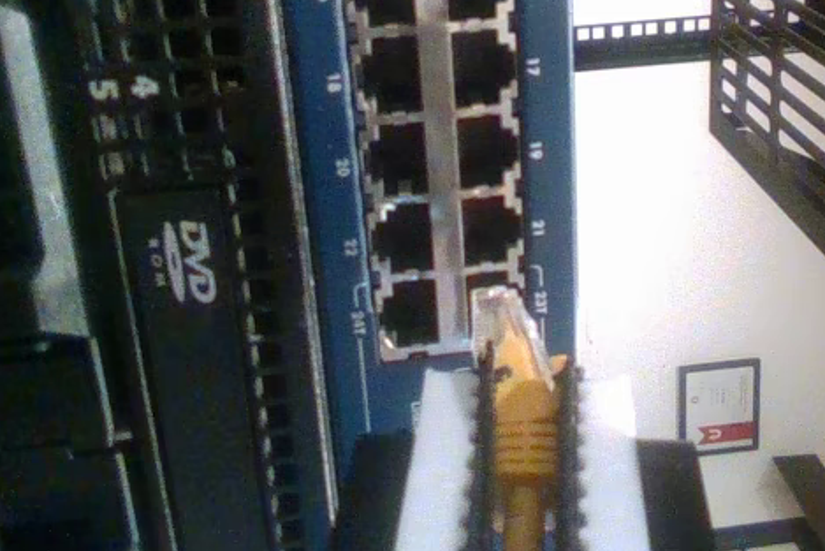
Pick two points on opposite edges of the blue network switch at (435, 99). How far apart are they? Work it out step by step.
True size ≈ 4.2 cm
Edges: (298, 103), (571, 97)
Size in the image = √((571 - 298)² + (103 - 97)²) = 273 px
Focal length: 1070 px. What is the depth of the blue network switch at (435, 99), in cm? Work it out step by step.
Depth = focal length · true size / size in the image = 1070 · 4.2 / 273 = 16.5 cm
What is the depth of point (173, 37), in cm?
14.9
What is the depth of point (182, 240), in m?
0.159
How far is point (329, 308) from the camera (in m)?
0.177
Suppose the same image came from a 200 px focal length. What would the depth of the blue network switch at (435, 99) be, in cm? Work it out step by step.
Depth = focal length · true size / size in the image = 200 · 4.2 / 273 = 3.1 cm
